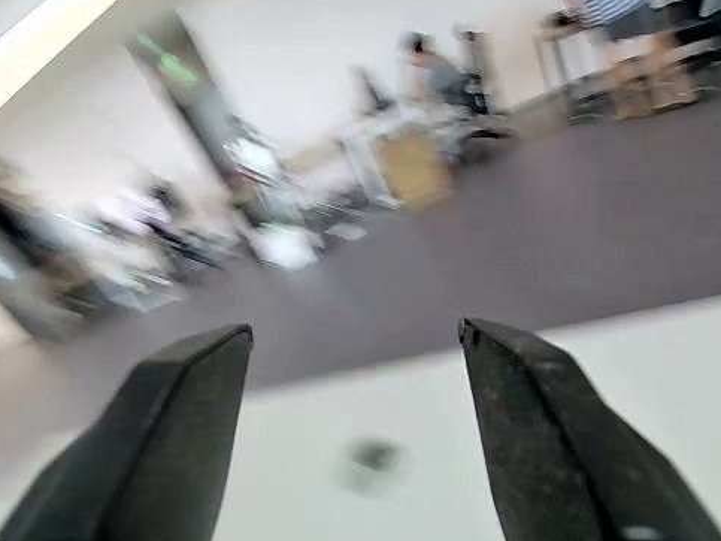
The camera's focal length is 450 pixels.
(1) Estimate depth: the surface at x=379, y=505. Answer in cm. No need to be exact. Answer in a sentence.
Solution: The distance from the camera to the surface at x=379, y=505 comes out to 30 cm.
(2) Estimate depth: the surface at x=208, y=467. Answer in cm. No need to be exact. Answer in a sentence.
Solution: The distance from the camera to the surface at x=208, y=467 comes out to 8 cm.
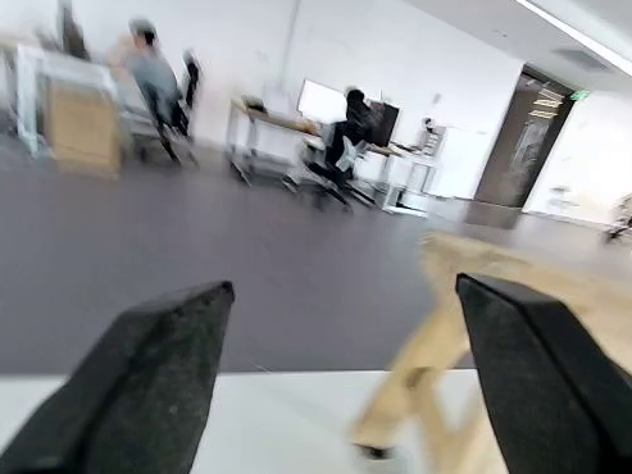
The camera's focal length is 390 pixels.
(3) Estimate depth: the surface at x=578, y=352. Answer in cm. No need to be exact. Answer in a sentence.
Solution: The distance from the camera to the surface at x=578, y=352 comes out to 6 cm.
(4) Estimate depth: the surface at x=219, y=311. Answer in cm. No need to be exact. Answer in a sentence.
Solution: The distance from the camera to the surface at x=219, y=311 comes out to 9 cm.
